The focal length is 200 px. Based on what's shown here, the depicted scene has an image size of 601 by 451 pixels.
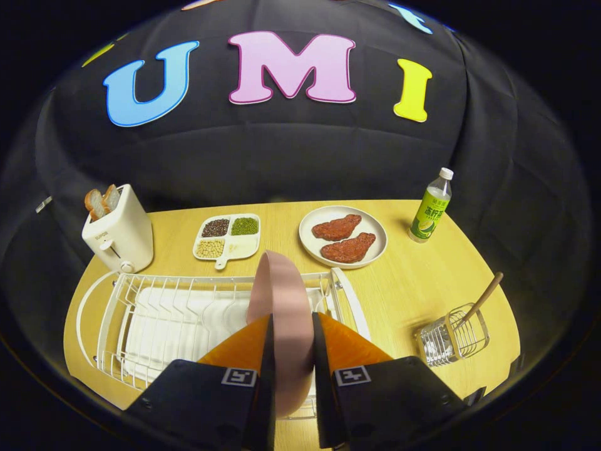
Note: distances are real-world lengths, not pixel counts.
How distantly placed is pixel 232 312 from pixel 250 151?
0.468 metres

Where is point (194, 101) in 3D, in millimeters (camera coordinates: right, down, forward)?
(-274, -378, 387)

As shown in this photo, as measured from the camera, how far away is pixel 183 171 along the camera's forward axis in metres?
0.520

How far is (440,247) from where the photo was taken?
1.458 feet

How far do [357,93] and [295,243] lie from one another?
52.3 cm

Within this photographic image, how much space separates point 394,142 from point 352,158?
0.580 feet

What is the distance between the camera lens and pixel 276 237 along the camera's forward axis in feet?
1.532

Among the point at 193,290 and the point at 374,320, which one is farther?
the point at 193,290

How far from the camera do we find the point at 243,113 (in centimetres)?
45.3

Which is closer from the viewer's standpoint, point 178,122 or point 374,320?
point 374,320

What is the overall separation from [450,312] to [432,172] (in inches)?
29.71

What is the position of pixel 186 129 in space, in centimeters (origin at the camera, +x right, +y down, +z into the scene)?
(-30.8, -30.3, 43.7)

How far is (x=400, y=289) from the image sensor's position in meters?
0.353

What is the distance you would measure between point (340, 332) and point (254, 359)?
5.5 centimetres

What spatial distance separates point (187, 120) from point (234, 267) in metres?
0.456

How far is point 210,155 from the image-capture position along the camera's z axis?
51.0 centimetres

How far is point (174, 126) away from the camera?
1.369 feet

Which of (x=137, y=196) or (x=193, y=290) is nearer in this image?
(x=193, y=290)

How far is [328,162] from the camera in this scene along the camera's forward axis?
61.0 centimetres

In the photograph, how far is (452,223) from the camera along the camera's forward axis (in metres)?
0.522

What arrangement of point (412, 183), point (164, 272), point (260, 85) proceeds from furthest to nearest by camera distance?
1. point (412, 183)
2. point (260, 85)
3. point (164, 272)

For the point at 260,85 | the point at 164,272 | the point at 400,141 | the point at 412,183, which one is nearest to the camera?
the point at 164,272

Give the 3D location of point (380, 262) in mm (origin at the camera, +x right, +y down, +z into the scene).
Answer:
(174, 89, 412)
